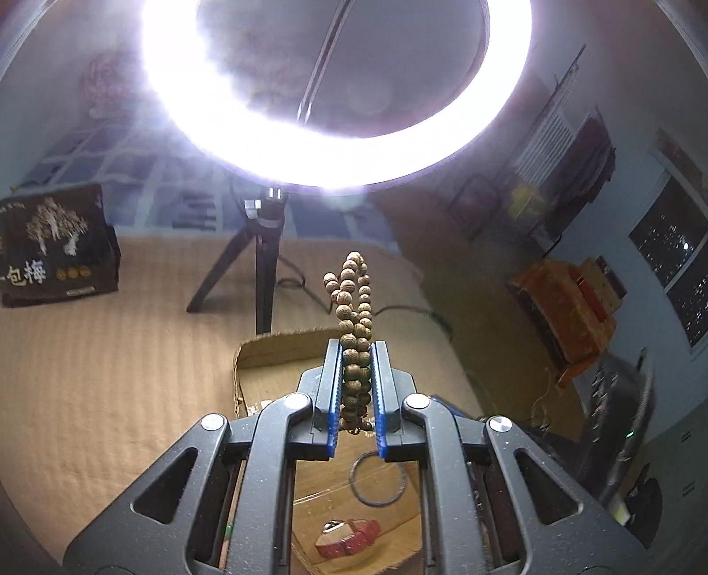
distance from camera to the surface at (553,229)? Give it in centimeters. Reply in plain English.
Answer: The range from the camera to the surface at (553,229) is 192.3 cm.
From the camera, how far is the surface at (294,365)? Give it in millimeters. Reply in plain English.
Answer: The surface at (294,365) is at a depth of 305 mm.
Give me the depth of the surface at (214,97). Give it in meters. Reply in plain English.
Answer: Relative to the camera, the surface at (214,97) sits at a depth of 0.123 m.
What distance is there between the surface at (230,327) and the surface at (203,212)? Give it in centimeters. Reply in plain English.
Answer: Taking depth into account, the surface at (230,327) and the surface at (203,212) are 24.3 cm apart.
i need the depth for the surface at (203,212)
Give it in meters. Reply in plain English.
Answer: From the viewpoint of this photo, the surface at (203,212) is 0.423 m away.
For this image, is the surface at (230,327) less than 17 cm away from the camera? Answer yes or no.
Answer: no
